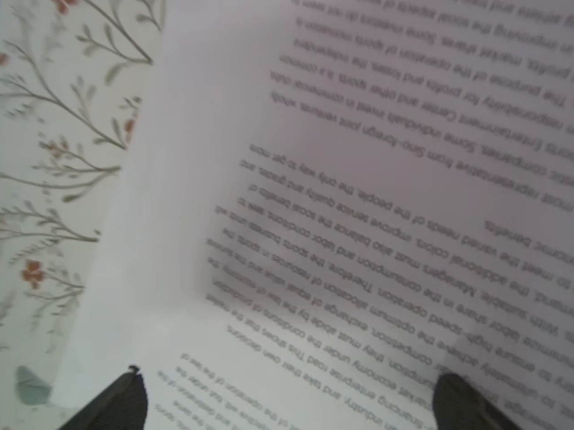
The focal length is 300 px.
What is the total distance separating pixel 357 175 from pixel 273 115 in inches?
1.51

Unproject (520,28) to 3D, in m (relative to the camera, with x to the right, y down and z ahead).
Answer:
(0.072, -0.053, 0.092)

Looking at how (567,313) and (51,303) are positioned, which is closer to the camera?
(567,313)

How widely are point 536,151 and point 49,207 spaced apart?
20.2cm

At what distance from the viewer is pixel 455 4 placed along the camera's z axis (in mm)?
97

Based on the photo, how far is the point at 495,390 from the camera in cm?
9.4

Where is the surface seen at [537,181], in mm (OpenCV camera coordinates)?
(76, -10, 91)

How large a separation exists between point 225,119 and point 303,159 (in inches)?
1.43

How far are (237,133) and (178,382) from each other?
10.1cm

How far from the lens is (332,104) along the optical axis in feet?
0.358

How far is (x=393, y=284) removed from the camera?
0.338 feet

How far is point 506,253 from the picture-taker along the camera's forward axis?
0.305 ft

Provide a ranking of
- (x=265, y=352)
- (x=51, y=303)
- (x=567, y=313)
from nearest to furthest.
1. (x=567, y=313)
2. (x=265, y=352)
3. (x=51, y=303)

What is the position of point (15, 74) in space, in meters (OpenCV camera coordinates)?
(-0.139, -0.067, 0.158)

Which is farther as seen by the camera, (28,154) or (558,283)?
(28,154)

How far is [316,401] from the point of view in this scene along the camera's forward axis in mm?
111

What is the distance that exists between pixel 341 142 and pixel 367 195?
2.0cm

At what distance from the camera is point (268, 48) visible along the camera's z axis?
4.58 inches

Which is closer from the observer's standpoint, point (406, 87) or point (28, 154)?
point (406, 87)

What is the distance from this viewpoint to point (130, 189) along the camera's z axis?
136 mm

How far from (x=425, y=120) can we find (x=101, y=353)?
165 millimetres

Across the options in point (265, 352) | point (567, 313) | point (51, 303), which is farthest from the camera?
point (51, 303)

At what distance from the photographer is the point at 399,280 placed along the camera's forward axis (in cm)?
10.2
